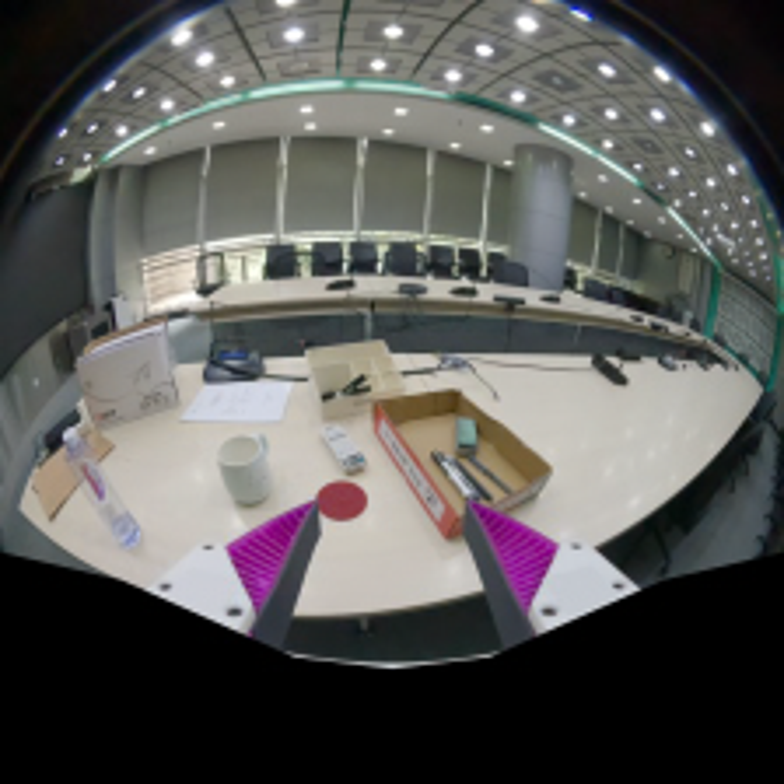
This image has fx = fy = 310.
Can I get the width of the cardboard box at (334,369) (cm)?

approx. 22.3 cm

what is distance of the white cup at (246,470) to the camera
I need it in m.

approx. 0.434 m

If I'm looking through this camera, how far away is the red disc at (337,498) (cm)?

approx. 51.4 cm

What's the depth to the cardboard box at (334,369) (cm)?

approx. 78.0 cm

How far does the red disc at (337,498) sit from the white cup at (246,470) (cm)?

approx. 16.9 cm

